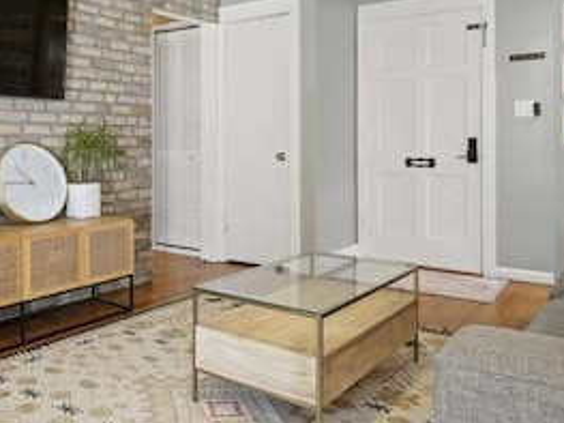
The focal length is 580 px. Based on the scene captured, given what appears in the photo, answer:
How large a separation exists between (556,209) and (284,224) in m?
1.92

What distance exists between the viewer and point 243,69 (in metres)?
4.70

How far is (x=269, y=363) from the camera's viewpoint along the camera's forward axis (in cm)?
211

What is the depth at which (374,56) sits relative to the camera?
15.8 feet

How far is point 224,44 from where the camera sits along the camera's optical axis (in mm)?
4730

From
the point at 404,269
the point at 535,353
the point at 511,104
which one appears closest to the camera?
the point at 535,353

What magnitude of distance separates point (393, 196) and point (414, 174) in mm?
251

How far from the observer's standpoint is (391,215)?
490 cm

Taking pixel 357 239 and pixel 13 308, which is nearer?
pixel 13 308

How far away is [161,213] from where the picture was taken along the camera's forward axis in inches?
215

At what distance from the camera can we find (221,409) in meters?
2.27

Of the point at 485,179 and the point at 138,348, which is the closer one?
the point at 138,348

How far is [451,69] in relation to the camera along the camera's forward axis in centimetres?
450

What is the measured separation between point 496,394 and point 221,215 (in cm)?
401

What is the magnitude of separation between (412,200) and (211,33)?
2.15 meters

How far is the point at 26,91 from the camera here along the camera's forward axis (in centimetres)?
313

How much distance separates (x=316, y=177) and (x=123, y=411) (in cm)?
263

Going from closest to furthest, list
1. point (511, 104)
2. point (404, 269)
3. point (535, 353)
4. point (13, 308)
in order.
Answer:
1. point (535, 353)
2. point (404, 269)
3. point (13, 308)
4. point (511, 104)

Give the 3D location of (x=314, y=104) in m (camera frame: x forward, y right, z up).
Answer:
(4.40, 0.22, 0.84)

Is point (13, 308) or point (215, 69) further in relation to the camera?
point (215, 69)

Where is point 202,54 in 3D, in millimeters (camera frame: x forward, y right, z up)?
(4810, -703, 1365)

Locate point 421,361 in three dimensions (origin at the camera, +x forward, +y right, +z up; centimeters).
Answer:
(281, 60, -65)

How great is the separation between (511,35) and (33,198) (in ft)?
11.4
